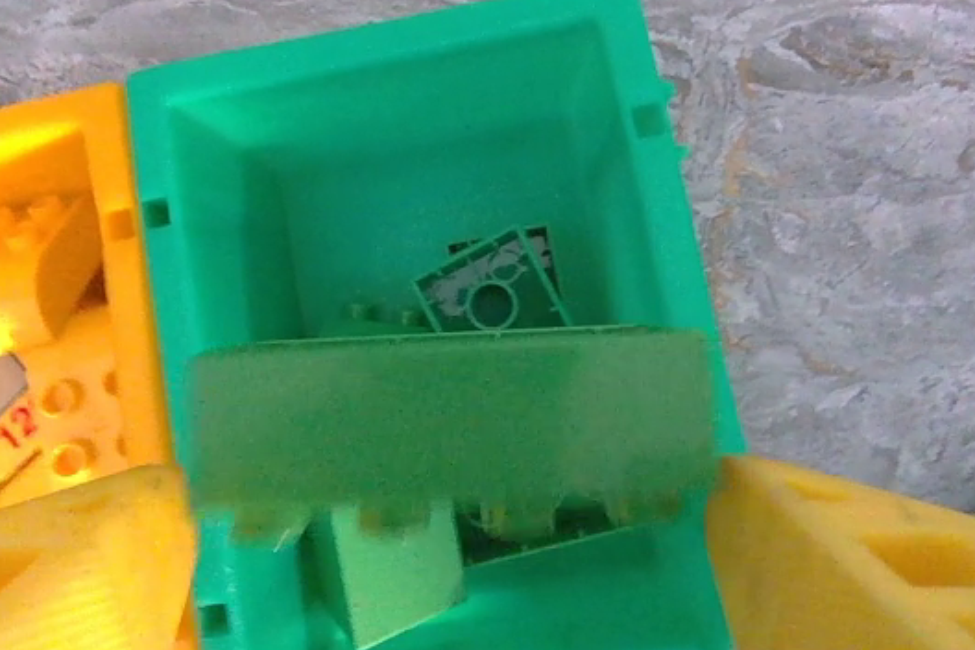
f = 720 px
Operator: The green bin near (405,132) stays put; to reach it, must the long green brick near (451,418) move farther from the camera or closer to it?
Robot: farther
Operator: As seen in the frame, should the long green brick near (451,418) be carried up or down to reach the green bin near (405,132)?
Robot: up
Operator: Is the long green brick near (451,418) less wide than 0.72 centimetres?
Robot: No.
